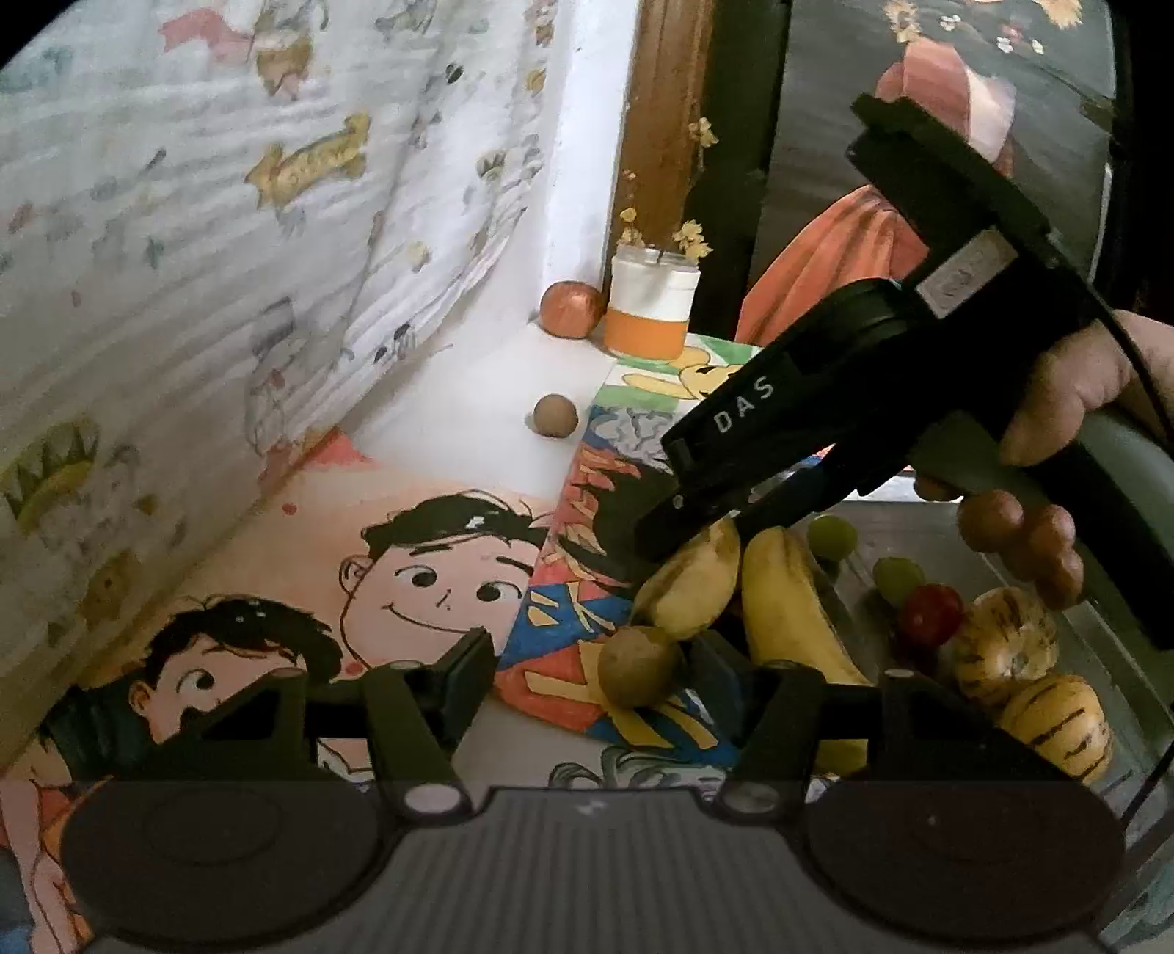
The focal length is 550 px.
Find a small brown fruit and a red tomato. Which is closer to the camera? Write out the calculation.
Small brown fruit: pixel (637, 665), depth ~ 16.0 cm
Red tomato: pixel (931, 614), depth ~ 19.8 cm
Compare the depths: 16.0 < 19.8
Closer to the camera: small brown fruit
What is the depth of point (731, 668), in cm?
10.4
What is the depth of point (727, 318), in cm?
75.6
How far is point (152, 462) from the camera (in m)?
0.125
